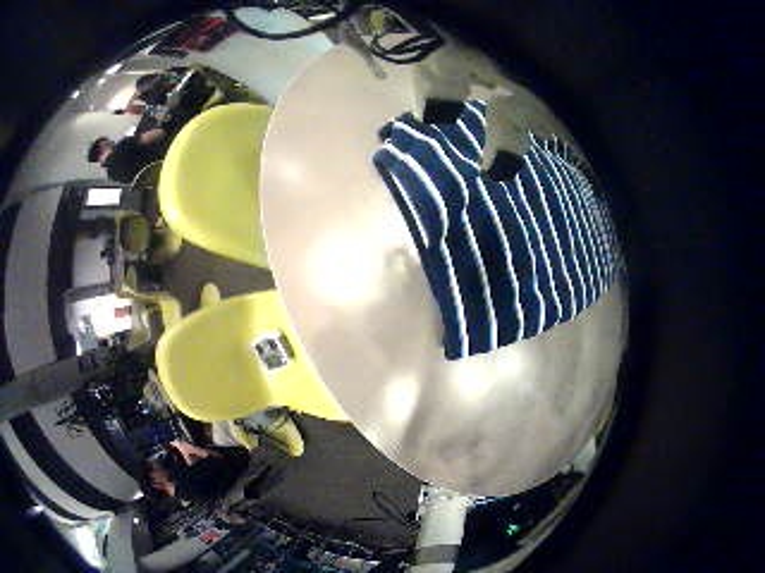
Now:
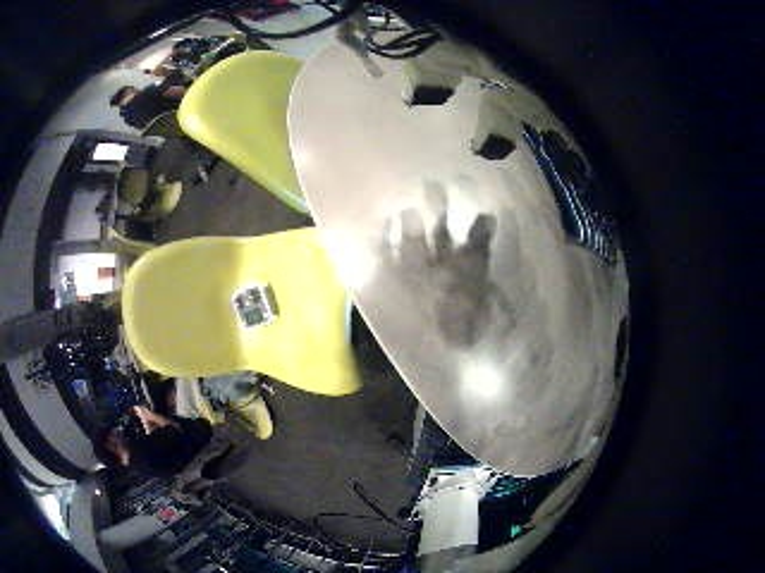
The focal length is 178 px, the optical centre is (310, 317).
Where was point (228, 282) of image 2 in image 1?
[247, 335]
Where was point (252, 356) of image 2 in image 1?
[276, 395]
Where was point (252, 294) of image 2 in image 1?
[269, 343]
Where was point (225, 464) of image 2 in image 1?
[265, 484]
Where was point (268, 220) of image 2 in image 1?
hidden
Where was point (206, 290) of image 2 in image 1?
[228, 344]
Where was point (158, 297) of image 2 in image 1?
[189, 360]
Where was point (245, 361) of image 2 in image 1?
[270, 399]
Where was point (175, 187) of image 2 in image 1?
[175, 231]
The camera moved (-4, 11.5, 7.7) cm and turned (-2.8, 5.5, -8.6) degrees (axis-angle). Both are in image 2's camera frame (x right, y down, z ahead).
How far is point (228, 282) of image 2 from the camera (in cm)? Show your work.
Same point in image 1: (247, 335)
Lens distortion: small
With the camera's turn undone = (247, 335) rotated by (2.8, -5.5, 8.6) degrees = (226, 316)
Shift in y = 316 - 282 = 34 px
Pixels from centre = 316 - 317 = -1 px
Depth = (focal length * move down - pixels from centre * move ahead) / shift = (178 * 11.5 - (-1) * 7.7) / 34 = (2047 - (-7.7)) / 34 = 2054.7 / 34 = 60.4 cm
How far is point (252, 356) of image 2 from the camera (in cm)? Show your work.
Same point in image 1: (276, 395)
Lens distortion: small
With the camera's turn undone = (276, 395) rotated by (2.8, -5.5, 8.6) degrees = (248, 380)
Shift in y = 380 - 356 = 24 px
Pixels from centre = 380 - 317 = 63 px
Depth = (focal length * move down - pixels from centre * move ahead) / shift = (178 * 11.5 - 63 * 7.7) / 24 = (2047 - 485.1) / 24 = 1561.9 / 24 = 65.1 cm
